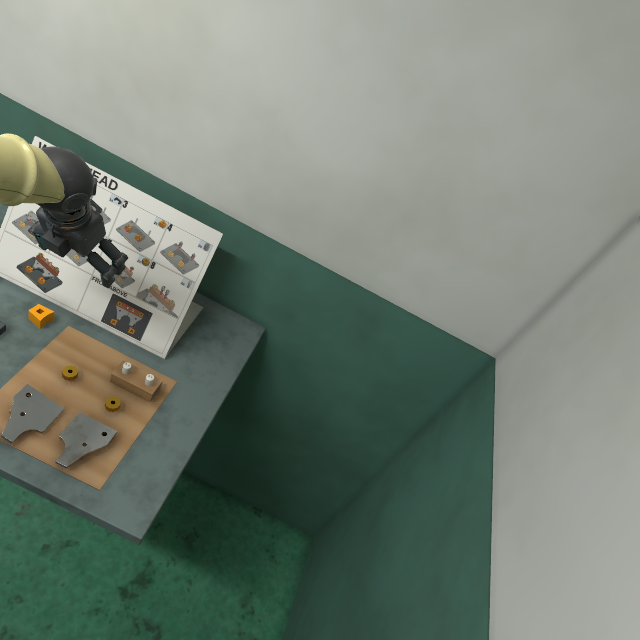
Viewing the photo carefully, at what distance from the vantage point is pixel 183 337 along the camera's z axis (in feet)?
3.774

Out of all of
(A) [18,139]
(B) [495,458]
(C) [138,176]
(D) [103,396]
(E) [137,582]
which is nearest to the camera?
(A) [18,139]

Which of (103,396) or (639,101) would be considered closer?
(639,101)

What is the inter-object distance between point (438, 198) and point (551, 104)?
23.6cm

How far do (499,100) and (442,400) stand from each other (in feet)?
2.328

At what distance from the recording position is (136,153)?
3.521ft

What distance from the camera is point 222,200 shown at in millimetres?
1084

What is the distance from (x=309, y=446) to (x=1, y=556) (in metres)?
0.943

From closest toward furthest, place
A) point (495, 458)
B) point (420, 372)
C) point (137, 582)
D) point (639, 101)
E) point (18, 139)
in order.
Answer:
1. point (18, 139)
2. point (639, 101)
3. point (495, 458)
4. point (420, 372)
5. point (137, 582)

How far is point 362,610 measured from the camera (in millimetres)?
1123

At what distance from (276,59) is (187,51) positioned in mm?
172

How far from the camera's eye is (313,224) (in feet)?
3.465

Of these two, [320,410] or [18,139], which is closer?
[18,139]

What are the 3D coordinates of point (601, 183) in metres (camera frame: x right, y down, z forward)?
(0.477, -0.232, 0.850)

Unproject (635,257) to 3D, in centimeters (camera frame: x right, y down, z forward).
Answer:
(51.3, -10.2, 81.5)

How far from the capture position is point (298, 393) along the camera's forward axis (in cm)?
139.2

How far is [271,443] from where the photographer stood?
1.572 meters

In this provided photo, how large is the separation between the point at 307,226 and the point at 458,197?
314 mm

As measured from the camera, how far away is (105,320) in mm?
1074

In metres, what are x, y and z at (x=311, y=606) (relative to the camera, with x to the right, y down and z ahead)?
(-0.025, 0.844, 1.477)

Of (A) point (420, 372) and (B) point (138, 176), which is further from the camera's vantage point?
(A) point (420, 372)

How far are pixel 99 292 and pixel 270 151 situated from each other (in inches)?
18.36

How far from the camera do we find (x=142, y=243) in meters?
1.038
